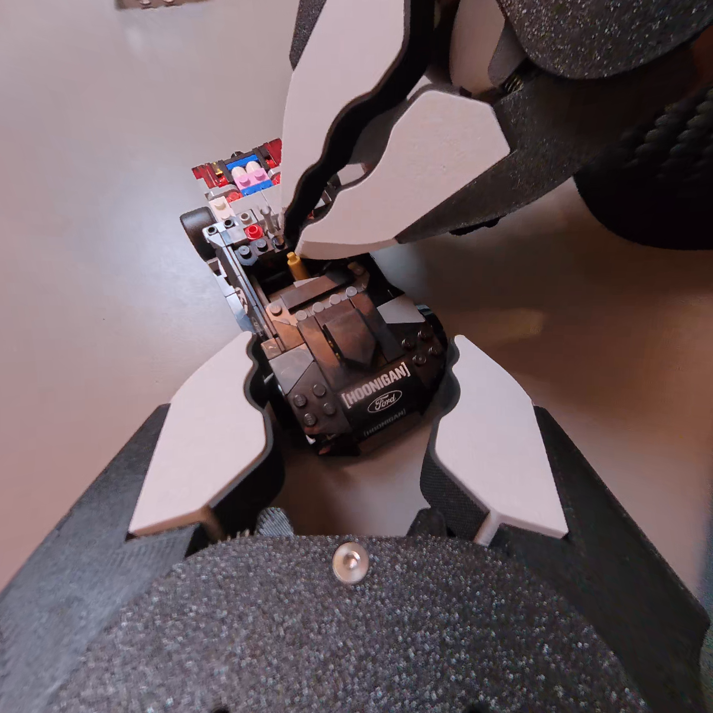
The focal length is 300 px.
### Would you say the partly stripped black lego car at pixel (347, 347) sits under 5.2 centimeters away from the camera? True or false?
False.

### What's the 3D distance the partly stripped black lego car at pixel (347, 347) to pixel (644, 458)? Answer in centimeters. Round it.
It's about 15 centimeters.

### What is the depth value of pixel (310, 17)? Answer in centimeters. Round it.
Estimated at 9 centimeters.

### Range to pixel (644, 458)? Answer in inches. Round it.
6 inches.

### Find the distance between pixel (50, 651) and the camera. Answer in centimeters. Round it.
Roughly 4 centimeters.

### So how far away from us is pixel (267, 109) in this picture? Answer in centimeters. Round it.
Roughly 19 centimeters from the viewpoint.

